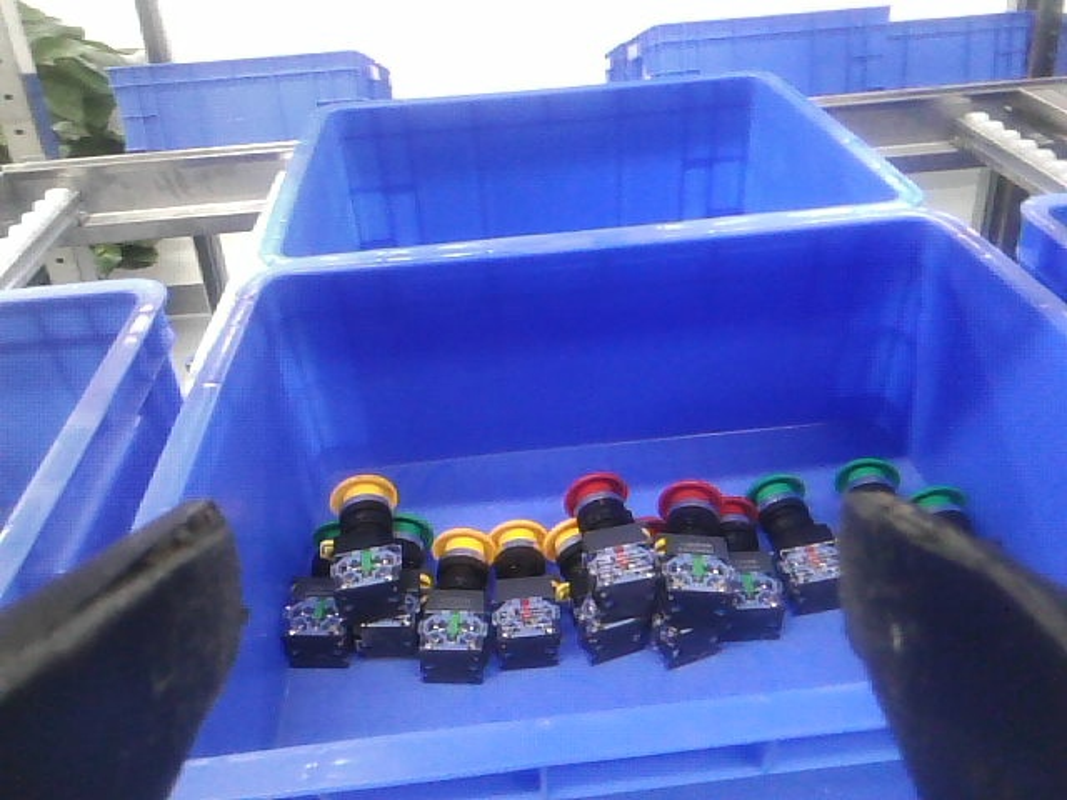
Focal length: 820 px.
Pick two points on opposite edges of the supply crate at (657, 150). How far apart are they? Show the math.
Physical size ≈ 42.6 cm
Opposite edges: (281, 191), (848, 132)
Size in pixels = √((848 - 281)² + (191 - 132)²) = 570 px
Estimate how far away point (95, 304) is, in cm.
47.7
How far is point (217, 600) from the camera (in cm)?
9.0
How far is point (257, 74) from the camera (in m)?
1.412
